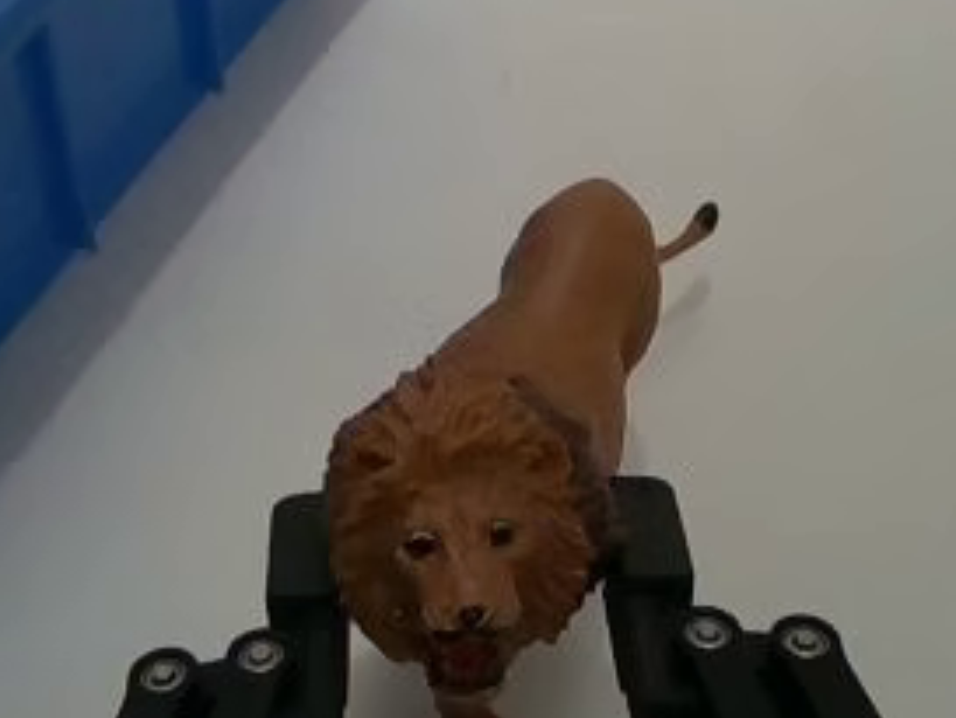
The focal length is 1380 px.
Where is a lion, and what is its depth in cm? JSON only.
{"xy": [530, 425], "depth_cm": 15.5}
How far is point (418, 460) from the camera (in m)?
0.152
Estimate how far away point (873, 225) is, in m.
0.269
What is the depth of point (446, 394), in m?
0.158
